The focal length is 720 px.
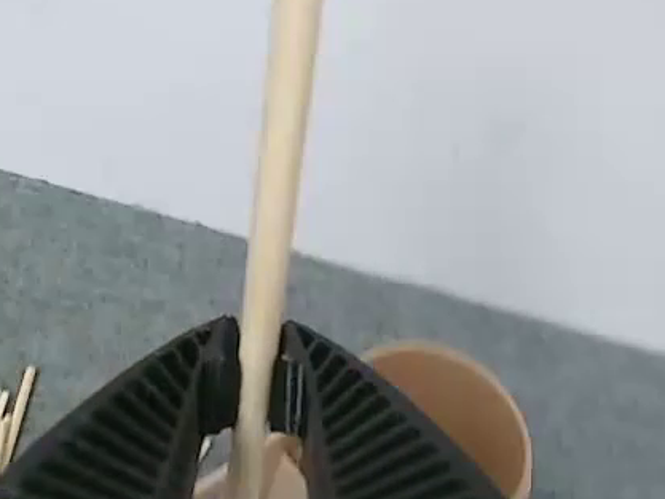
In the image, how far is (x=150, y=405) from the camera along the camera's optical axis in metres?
0.10

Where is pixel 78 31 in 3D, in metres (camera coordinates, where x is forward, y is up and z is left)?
(0.460, 0.143, 0.166)

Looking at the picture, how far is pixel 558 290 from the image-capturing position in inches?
22.05

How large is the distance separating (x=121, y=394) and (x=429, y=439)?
4.3 cm

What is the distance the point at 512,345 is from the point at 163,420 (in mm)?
485

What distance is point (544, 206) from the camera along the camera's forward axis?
1.658ft

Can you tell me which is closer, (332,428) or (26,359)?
(332,428)

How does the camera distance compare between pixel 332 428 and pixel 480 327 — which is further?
pixel 480 327

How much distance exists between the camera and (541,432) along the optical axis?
50.5 cm

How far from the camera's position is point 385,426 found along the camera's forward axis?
0.10 metres

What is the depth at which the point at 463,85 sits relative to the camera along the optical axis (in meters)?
0.45

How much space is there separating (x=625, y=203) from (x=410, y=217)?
0.15m

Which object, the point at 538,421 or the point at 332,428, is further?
the point at 538,421

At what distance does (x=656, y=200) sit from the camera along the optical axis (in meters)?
0.49

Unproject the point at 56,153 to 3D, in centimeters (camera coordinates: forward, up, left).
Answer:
(53.7, 7.2, 20.9)

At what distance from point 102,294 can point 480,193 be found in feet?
0.90

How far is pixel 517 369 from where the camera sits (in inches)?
21.29
